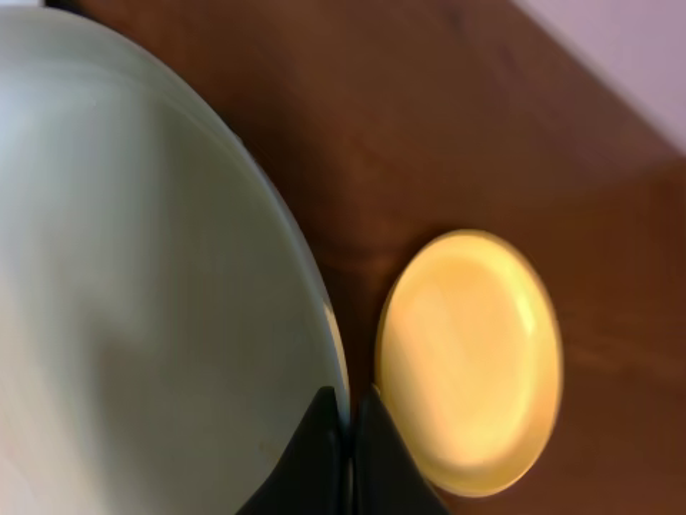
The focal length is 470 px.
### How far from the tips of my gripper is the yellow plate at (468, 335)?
~0.259m

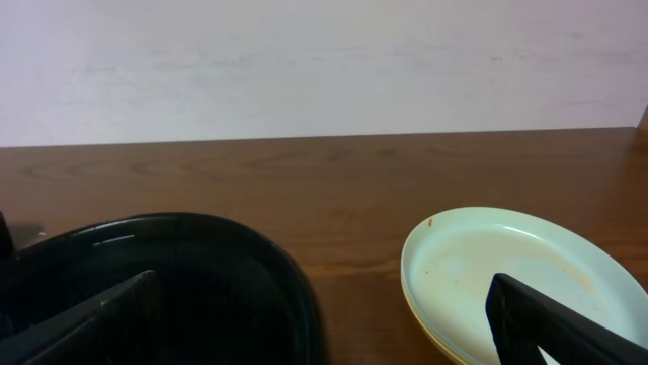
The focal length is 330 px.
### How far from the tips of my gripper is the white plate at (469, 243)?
~0.284m

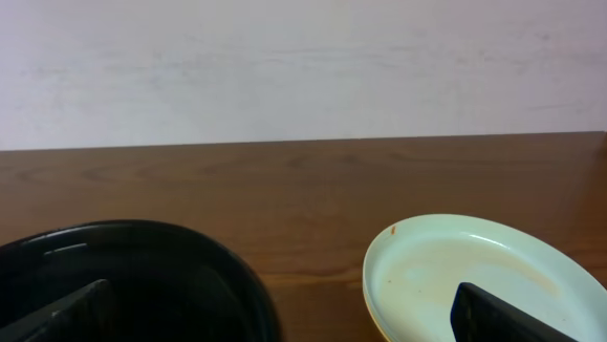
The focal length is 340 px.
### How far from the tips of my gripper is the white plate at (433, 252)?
~0.284m

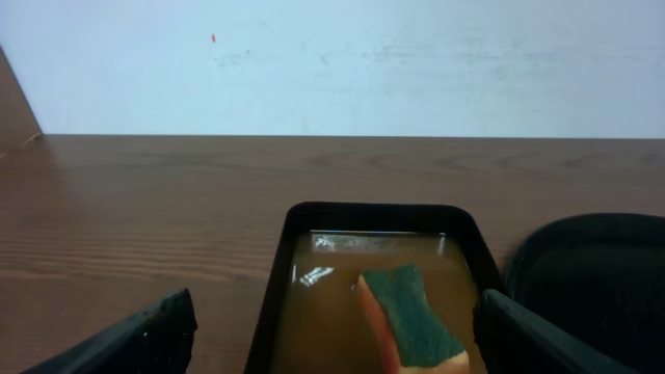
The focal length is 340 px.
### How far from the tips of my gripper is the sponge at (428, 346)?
~0.162m

